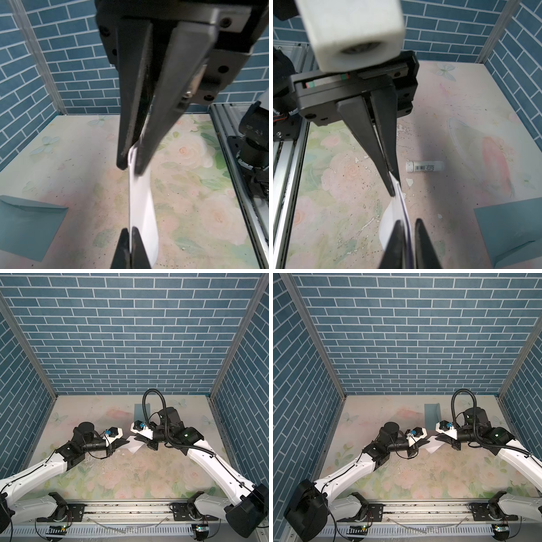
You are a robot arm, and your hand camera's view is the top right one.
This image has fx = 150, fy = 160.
Operator: gripper has to go right for the white glue stick at 425,166?
(1) Yes (2) No
Robot: 1
Operator: In the approach direction, what's the distance between the fingertips and the white glue stick at 425,166?
(1) 10 inches (2) 34 inches (3) 18 inches
Robot: 1
